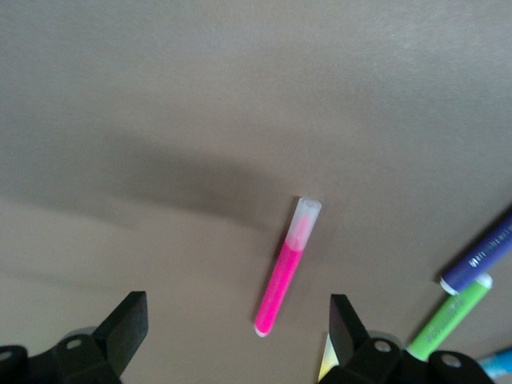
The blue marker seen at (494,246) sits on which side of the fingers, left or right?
To center on the blue marker seen at (494,246), the arm must translate right.
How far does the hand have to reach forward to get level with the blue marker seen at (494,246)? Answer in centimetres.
Along the gripper's pointing direction, the blue marker seen at (494,246) lies ahead of the fingertips by 5.1 centimetres.
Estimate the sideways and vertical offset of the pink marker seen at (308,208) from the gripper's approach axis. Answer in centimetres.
The alignment correction needed for the pink marker seen at (308,208) in the tool frame is 4.4 centimetres right and 4.9 centimetres up.
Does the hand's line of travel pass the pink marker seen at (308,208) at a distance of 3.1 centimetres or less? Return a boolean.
False
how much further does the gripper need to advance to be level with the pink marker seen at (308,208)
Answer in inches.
Only counting the approach direction, the pink marker seen at (308,208) is forward of the fingertip plane by 2.0 inches.
